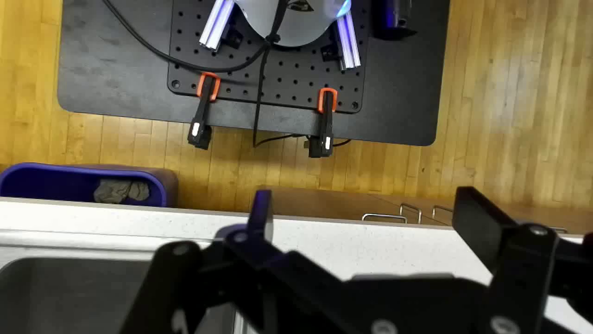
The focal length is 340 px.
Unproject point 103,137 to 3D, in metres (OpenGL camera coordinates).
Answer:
(-0.713, 0.111, -1.243)

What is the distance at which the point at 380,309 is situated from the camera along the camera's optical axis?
75 mm

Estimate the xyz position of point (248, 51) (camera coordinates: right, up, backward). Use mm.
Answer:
(-75, 175, -511)

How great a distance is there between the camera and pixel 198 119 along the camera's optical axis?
485 millimetres

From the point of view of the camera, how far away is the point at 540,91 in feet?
5.584

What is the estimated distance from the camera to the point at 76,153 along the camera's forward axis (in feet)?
4.015

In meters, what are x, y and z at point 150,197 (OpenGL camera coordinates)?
(-0.482, -0.099, -1.106)

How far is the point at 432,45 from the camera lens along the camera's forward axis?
1.914ft

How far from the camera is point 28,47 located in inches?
46.39

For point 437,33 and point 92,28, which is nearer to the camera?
point 92,28

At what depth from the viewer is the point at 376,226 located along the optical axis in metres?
0.624

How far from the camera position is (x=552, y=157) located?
1734mm

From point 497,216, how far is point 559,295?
31 mm

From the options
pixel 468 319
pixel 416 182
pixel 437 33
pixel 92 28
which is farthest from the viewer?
pixel 416 182

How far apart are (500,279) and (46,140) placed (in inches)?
57.68

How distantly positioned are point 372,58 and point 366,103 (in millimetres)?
74

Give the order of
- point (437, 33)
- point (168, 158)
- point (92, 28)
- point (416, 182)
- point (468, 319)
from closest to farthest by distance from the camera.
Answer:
1. point (468, 319)
2. point (92, 28)
3. point (437, 33)
4. point (168, 158)
5. point (416, 182)

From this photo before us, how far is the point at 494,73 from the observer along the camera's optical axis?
1648mm

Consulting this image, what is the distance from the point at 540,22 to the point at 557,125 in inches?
20.37

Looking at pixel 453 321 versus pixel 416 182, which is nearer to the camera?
pixel 453 321

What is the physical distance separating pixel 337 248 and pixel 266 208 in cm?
49.1

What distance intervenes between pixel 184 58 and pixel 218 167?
0.872 m

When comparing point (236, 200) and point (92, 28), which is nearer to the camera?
point (92, 28)
